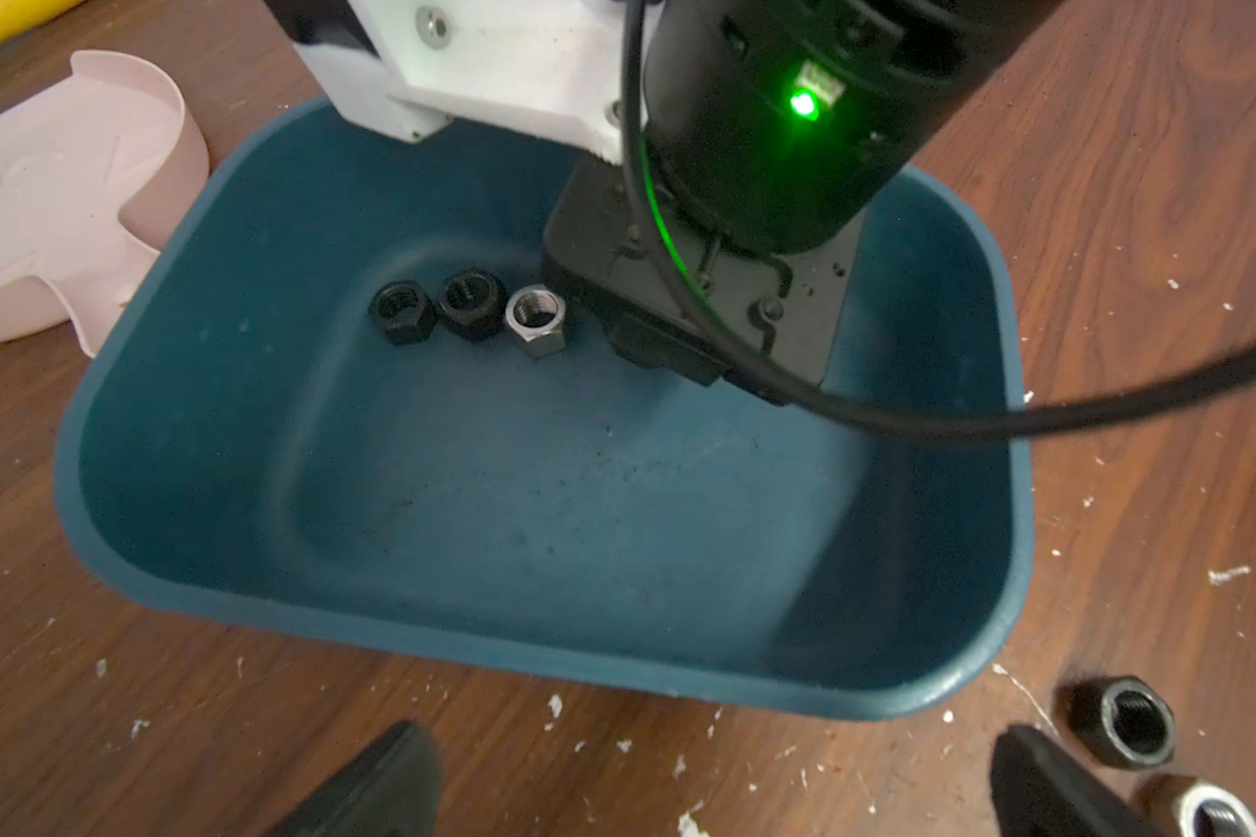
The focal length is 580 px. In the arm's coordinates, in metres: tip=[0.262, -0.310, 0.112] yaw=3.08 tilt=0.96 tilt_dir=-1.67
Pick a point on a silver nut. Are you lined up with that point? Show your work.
Silver nut: pixel (537, 313)
Where the gripper would land, going straight down: (693, 736)
Offset right in the image ~ -0.065 m
Offset up in the image ~ 0.142 m
Image right, in the arm's axes = (cos(yaw), sin(yaw)) = (cos(3.08), sin(3.08)) = (-0.998, 0.062)
Image up, in the arm's axes = (-sin(yaw), cos(yaw)) = (-0.062, -0.998)
Move = offset right * image right + offset up * image up = -0.065 * (-0.998, 0.062) + 0.142 * (-0.062, -0.998) = (0.056, -0.146) m
New position = tip + move = (0.262, -0.310) + (0.056, -0.146) = (0.318, -0.456) m
Distance to move = sqrt(0.056**2 + (-0.146)**2) = 0.156 m
Lined up (within 0.02 m)? 0.156 >= 0.02, so no
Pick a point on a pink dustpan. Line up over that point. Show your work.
Pink dustpan: pixel (30, 224)
Where the gripper would land, going straight down: (693, 736)
Offset right in the image ~ -0.281 m
Offset up in the image ~ 0.180 m
Image right, in the arm's axes = (cos(yaw), sin(yaw)) = (cos(3.08), sin(3.08)) = (-0.998, 0.062)
Image up, in the arm's axes = (-sin(yaw), cos(yaw)) = (-0.062, -0.998)
Move = offset right * image right + offset up * image up = -0.281 * (-0.998, 0.062) + 0.180 * (-0.062, -0.998) = (0.269, -0.197) m
New position = tip + move = (0.262, -0.310) + (0.269, -0.197) = (0.531, -0.507) m
Distance to move = sqrt(0.269**2 + (-0.197)**2) = 0.333 m
Lined up already (within 0.02 m)? 0.333 >= 0.02, so no
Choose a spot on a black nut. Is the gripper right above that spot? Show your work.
Black nut: pixel (474, 295)
Where the gripper would land, going straight down: (693, 736)
Offset right in the image ~ -0.089 m
Offset up in the image ~ 0.148 m
Image right, in the arm's axes = (cos(yaw), sin(yaw)) = (cos(3.08), sin(3.08)) = (-0.998, 0.062)
Image up, in the arm's axes = (-sin(yaw), cos(yaw)) = (-0.062, -0.998)
Move = offset right * image right + offset up * image up = -0.089 * (-0.998, 0.062) + 0.148 * (-0.062, -0.998) = (0.080, -0.153) m
New position = tip + move = (0.262, -0.310) + (0.080, -0.153) = (0.342, -0.463) m
Distance to move = sqrt(0.080**2 + (-0.153)**2) = 0.173 m
Lined up (within 0.02 m)? 0.173 >= 0.02, so no
